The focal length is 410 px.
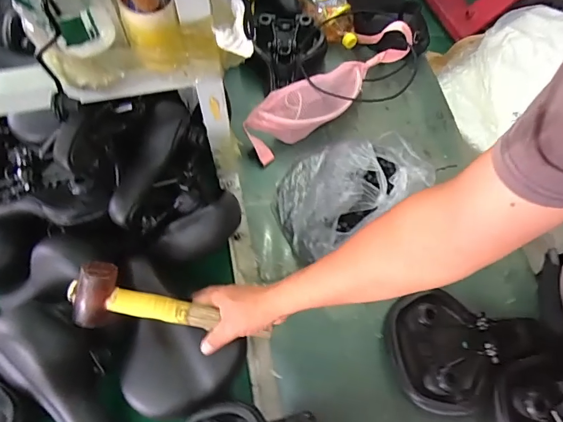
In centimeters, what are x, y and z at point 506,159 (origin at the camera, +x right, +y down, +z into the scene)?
(17.4, -4.0, 31.7)

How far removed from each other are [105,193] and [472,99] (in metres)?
0.962

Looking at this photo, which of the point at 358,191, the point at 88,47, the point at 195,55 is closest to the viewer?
the point at 88,47

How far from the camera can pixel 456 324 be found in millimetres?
618

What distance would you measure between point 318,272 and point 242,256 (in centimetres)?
26.5

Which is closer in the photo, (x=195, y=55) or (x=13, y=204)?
(x=195, y=55)

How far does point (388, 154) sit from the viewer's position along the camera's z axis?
0.802 meters

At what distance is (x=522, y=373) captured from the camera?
0.609 metres

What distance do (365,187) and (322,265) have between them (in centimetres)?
22.9

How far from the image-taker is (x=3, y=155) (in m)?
0.752

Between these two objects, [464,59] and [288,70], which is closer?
[288,70]

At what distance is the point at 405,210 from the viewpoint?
440 mm

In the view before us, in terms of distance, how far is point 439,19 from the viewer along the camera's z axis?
6.093 feet

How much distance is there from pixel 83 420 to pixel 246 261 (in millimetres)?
341

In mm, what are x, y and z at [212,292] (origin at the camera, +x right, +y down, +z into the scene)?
(-99, 117, 589)

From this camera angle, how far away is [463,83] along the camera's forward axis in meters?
1.127

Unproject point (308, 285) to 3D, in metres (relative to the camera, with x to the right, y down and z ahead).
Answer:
(0.034, 0.093, 0.514)

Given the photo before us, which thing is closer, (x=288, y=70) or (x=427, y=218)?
(x=427, y=218)

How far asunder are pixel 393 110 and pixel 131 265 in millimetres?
618

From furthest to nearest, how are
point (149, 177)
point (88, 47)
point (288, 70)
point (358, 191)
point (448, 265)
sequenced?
point (288, 70) > point (358, 191) > point (149, 177) > point (88, 47) > point (448, 265)

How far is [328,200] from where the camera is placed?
27.76 inches

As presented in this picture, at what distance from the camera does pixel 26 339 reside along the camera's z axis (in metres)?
0.527

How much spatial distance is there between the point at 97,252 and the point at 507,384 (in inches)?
25.46
